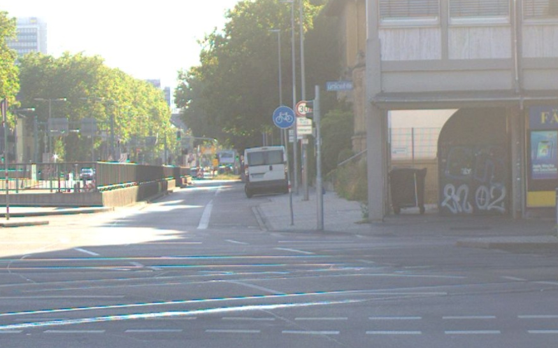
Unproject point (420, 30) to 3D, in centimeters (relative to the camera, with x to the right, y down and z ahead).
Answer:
(357, -361, 5531)

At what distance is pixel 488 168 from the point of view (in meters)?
58.4

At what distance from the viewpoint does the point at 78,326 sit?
1986cm

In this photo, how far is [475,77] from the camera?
55.3m

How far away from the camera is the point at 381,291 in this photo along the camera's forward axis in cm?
2491

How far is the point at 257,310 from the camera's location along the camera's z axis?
2152 cm

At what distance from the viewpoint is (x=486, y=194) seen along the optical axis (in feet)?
192

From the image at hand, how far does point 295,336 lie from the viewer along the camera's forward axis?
61.0 ft

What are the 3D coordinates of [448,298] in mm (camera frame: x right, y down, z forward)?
(1845, 1346, 23762)

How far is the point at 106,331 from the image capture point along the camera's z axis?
750 inches

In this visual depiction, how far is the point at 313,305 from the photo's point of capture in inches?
886

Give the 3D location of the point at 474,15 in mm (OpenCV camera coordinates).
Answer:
(4921, -3973, 55194)
